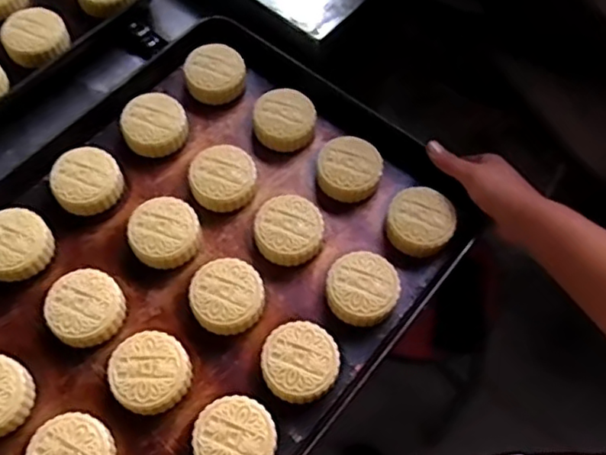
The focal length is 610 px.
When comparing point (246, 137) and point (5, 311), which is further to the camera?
point (246, 137)

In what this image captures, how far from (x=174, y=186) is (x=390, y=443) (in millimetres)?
857

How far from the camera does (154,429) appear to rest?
518 millimetres

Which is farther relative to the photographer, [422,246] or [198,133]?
[198,133]

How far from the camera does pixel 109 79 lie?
702 millimetres

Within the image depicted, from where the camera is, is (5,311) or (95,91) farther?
(95,91)

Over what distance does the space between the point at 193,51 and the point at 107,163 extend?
16.6 cm

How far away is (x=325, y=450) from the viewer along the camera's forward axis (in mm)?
1283

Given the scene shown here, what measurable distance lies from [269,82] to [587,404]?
3.211 ft

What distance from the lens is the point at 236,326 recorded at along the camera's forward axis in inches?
21.31

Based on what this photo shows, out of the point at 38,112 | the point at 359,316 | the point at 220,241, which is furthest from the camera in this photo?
the point at 38,112

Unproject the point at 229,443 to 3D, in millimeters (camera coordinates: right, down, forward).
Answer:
(-58, 172, 482)

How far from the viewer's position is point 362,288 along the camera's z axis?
54.9cm

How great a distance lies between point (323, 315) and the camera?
567 mm

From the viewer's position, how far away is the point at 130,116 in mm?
635

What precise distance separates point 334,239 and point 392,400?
601 millimetres

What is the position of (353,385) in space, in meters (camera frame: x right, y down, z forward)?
(0.044, 0.138, 0.532)

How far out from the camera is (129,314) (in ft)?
1.851

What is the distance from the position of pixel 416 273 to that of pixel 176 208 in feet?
0.787

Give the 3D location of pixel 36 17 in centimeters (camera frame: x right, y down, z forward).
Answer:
(-29.3, -23.0, 66.7)

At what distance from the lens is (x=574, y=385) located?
4.128ft

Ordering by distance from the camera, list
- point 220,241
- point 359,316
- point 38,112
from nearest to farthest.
point 359,316 < point 220,241 < point 38,112

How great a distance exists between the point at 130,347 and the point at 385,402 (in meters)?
0.700
